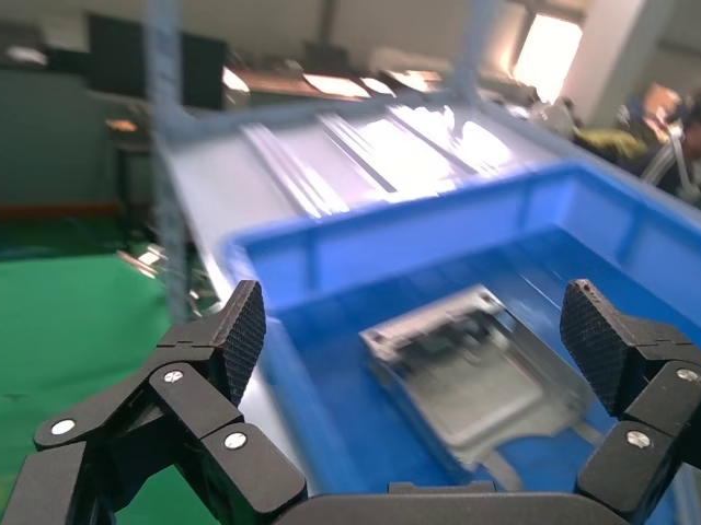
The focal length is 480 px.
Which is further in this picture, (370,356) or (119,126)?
(119,126)

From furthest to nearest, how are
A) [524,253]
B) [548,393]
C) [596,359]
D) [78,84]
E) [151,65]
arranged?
1. [78,84]
2. [151,65]
3. [524,253]
4. [548,393]
5. [596,359]

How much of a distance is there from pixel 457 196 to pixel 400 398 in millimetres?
173

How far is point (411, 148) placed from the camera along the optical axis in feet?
1.92

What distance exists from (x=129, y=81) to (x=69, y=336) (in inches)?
58.33

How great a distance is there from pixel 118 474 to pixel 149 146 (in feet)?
6.97

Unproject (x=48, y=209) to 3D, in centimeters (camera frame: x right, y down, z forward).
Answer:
(-140.7, -24.8, 234.0)

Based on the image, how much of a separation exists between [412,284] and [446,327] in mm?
71

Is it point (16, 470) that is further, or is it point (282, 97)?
point (282, 97)

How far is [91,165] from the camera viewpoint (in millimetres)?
2312

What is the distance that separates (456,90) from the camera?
709mm

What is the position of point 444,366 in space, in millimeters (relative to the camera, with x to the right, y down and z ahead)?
(61, 68, 304)

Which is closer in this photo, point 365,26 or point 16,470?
point 16,470

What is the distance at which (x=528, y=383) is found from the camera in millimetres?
299

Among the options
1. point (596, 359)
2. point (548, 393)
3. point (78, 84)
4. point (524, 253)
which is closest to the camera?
point (596, 359)

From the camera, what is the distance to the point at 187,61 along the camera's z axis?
6.192 feet

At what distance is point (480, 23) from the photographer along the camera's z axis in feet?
2.22

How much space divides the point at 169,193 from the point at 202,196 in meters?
0.22

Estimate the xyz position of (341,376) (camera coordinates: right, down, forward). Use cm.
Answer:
(-0.5, 7.3, 30.4)

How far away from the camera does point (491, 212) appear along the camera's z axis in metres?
0.41

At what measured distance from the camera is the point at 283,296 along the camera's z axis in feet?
1.14

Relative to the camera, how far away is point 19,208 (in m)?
2.29

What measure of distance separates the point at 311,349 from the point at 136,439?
22.6 centimetres
